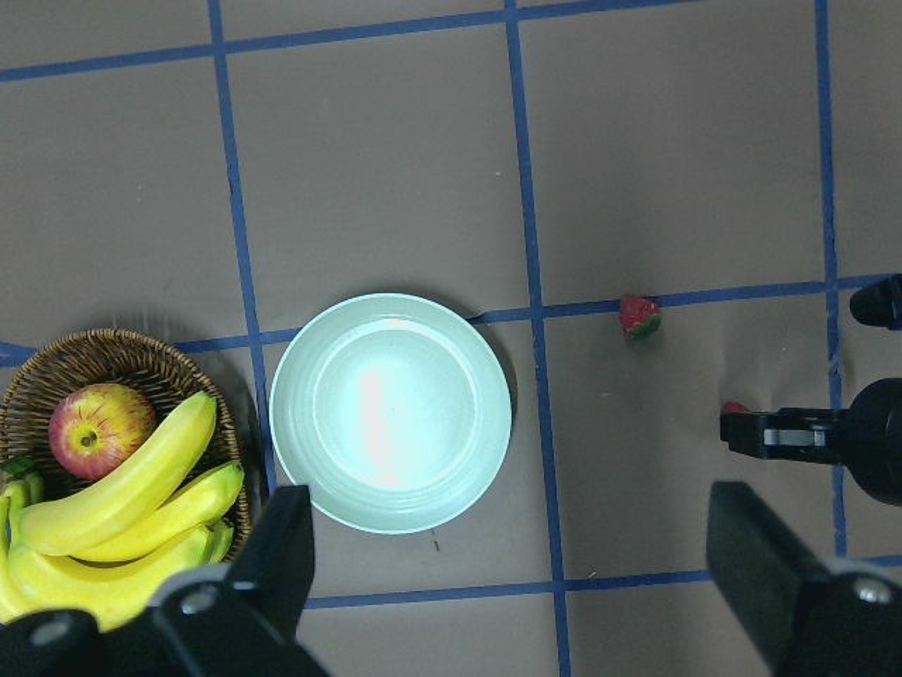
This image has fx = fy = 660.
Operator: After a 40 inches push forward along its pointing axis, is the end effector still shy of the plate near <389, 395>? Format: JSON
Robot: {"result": false}
